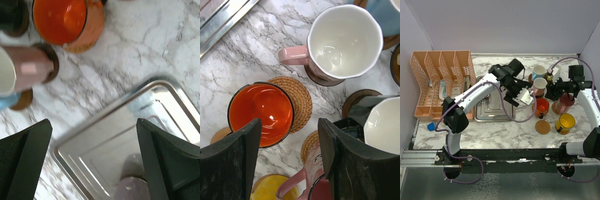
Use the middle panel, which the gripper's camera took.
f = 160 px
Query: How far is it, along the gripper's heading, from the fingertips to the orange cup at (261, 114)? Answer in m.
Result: Estimated 0.081 m.
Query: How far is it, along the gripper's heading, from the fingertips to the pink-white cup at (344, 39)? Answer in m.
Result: Estimated 0.137 m.
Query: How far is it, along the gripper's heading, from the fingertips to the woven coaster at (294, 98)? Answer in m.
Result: Estimated 0.114 m.
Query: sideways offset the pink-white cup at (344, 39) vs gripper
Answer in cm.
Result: That's 7.8 cm right.
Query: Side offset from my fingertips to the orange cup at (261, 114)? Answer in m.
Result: I'd say 0.053 m left.
